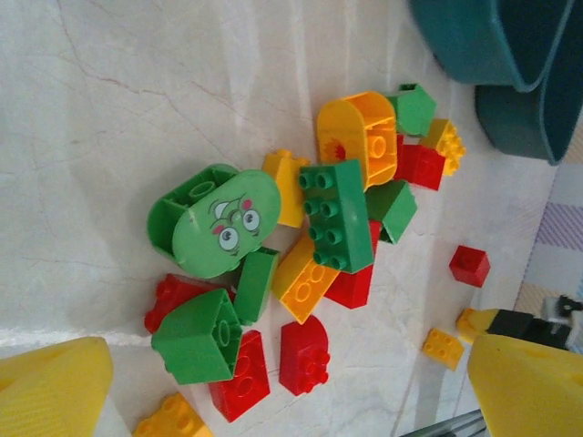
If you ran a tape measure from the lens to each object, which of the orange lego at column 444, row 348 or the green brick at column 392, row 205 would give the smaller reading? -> the green brick
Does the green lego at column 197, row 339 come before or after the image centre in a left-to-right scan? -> before
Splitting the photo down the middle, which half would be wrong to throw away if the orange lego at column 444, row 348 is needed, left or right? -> right
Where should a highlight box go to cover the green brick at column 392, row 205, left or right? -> right
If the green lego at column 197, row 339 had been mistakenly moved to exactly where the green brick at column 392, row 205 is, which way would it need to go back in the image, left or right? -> left
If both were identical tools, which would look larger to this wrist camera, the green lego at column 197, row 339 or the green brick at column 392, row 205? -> the green lego
